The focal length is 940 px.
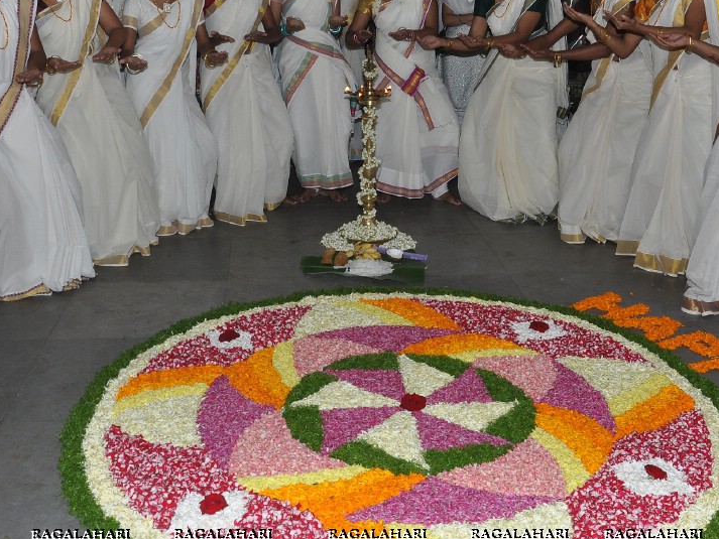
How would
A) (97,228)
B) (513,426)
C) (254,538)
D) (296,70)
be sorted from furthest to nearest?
(296,70), (97,228), (513,426), (254,538)

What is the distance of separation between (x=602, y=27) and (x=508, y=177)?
46.6 inches

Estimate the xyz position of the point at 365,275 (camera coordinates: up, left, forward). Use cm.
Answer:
(-3, -3, 486)

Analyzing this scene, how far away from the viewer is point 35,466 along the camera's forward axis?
124 inches

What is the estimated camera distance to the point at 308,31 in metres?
6.17

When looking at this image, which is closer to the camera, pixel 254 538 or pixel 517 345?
pixel 254 538

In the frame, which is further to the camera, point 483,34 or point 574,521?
point 483,34

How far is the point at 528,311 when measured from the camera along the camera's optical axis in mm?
4388

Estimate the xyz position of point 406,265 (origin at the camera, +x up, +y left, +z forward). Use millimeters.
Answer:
(22, -250, 4904)

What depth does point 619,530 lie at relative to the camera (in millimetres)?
2743

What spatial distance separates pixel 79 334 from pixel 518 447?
206 centimetres

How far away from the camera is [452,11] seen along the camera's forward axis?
255 inches

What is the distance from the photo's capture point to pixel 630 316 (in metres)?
4.39

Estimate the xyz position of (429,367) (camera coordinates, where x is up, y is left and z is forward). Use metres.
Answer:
(-0.39, -0.28, 3.77)

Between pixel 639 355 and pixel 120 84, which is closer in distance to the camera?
pixel 639 355

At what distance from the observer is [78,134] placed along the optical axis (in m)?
4.96

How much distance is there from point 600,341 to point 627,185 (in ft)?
5.48

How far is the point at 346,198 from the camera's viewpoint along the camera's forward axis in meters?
6.42

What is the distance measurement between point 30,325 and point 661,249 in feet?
10.4

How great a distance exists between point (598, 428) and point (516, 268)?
1.86 meters

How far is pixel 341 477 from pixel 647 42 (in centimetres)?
354

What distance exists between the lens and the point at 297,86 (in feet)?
20.6

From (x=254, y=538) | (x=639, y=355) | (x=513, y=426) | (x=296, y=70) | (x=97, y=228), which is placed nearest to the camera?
(x=254, y=538)
